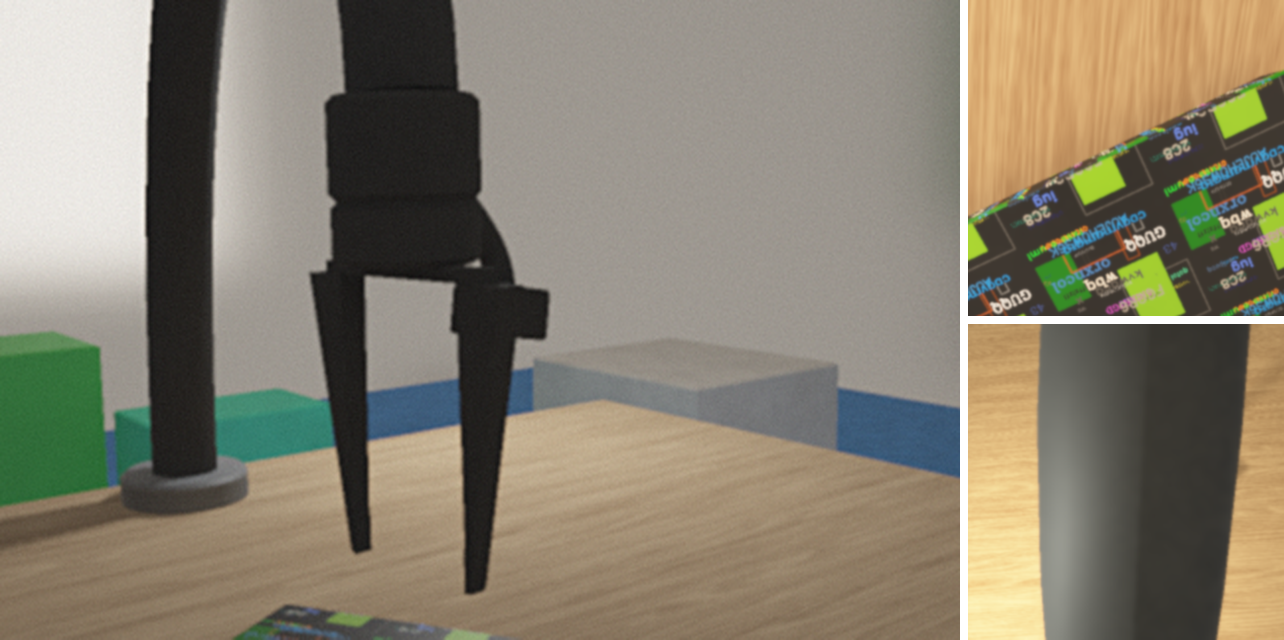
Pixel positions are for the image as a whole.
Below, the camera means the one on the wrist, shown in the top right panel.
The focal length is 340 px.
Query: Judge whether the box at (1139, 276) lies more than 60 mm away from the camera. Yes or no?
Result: Yes.
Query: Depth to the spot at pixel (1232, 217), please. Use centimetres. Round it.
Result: 14 cm or so.
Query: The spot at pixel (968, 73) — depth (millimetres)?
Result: I'd say 146 mm.
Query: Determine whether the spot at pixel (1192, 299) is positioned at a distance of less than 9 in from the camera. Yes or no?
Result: Yes.
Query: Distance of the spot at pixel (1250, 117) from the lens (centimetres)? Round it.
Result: I'd estimate 14 cm.
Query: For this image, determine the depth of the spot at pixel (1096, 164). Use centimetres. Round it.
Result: Roughly 13 cm from the viewpoint.
